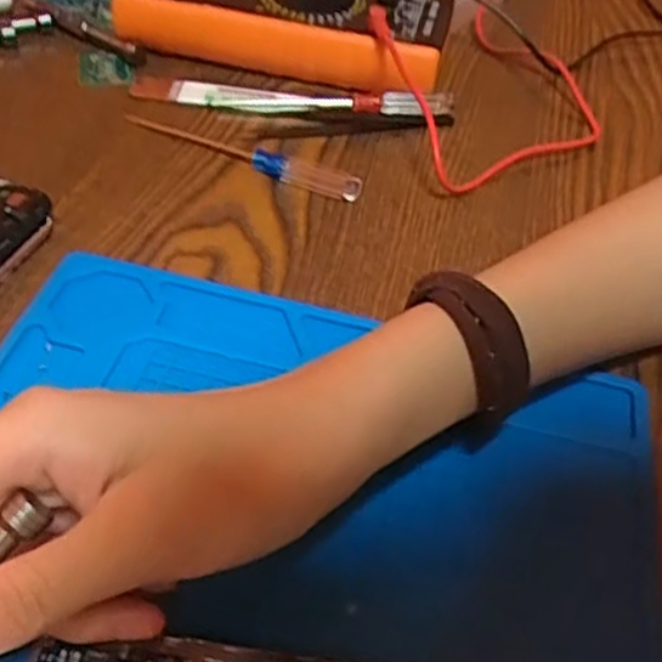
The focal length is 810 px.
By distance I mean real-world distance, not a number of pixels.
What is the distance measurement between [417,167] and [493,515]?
0.621 feet

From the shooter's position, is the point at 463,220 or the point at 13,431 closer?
the point at 13,431

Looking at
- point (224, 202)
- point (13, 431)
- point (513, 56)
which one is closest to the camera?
point (13, 431)

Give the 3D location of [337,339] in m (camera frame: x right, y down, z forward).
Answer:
(0.002, 0.003, 0.306)

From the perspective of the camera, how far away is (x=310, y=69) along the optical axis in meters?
0.434

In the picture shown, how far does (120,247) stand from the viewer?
335 mm

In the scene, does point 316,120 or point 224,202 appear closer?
point 224,202

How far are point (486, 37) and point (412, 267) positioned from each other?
0.213 metres

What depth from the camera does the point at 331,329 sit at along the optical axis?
0.310 m

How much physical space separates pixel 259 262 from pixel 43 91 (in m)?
0.166

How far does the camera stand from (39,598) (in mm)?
181

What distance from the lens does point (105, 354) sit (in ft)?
0.951

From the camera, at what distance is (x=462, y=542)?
257 mm

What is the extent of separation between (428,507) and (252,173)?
187 mm

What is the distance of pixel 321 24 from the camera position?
1.408 feet

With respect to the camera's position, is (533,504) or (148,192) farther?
(148,192)

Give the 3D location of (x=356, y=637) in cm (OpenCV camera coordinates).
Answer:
(0.7, 8.6, 23.0)

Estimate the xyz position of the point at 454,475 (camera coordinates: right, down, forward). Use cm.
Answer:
(4.1, 4.8, 27.0)

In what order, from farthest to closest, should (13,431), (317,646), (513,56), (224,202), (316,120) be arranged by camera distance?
1. (513,56)
2. (316,120)
3. (224,202)
4. (317,646)
5. (13,431)

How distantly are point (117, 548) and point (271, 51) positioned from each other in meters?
0.322

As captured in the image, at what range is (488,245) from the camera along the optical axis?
35.9 centimetres

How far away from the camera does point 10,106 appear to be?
1.282 ft

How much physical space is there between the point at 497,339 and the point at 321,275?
0.108 metres
